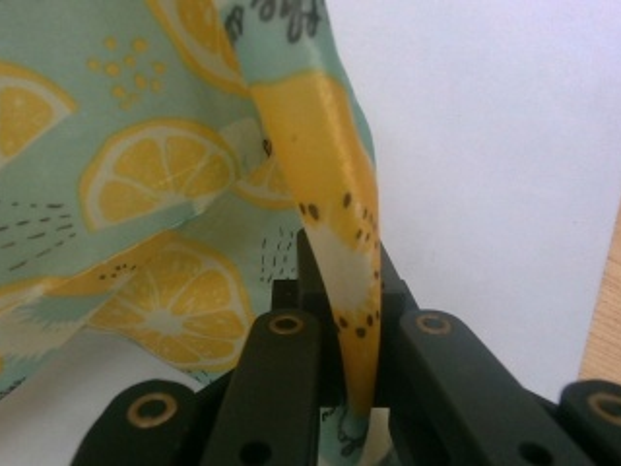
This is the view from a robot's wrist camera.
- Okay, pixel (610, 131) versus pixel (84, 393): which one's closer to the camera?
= pixel (84, 393)
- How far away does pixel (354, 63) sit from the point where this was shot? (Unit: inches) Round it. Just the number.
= 7
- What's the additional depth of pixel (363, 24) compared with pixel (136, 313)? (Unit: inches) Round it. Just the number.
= 2
